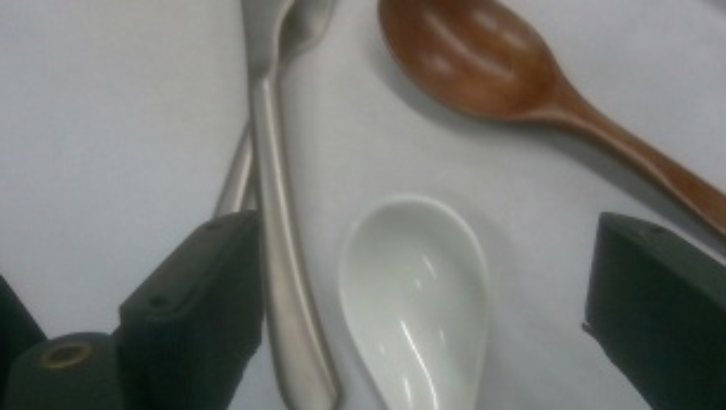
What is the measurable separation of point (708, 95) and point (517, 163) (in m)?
0.069

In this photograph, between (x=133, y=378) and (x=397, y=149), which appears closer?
(x=133, y=378)

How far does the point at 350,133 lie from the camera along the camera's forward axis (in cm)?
17.7

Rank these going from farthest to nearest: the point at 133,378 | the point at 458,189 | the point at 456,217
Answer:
the point at 458,189, the point at 456,217, the point at 133,378

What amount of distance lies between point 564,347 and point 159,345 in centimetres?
12.3

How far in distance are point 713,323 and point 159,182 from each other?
0.164 meters

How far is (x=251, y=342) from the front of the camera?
9.0 cm

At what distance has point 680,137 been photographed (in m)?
0.165

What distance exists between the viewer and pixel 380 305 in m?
0.148

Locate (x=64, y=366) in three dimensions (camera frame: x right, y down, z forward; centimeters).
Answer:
(-3.6, 2.0, 6.3)

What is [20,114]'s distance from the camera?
19.2 cm

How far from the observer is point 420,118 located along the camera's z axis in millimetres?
176

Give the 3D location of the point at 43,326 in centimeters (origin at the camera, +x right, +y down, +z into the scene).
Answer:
(-10.4, 3.9, 16.9)

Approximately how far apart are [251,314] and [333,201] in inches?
3.28

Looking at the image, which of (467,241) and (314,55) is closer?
(467,241)

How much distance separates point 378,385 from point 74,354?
9.4cm

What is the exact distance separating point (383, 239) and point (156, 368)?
0.289 ft

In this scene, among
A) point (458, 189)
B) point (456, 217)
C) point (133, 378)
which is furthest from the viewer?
point (458, 189)

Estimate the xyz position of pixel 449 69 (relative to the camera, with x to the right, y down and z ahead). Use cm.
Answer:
(2.7, -4.3, 16.2)

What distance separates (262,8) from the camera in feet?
0.579

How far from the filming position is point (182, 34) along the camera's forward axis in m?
0.196

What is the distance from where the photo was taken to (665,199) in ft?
0.516

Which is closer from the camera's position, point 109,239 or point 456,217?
point 456,217
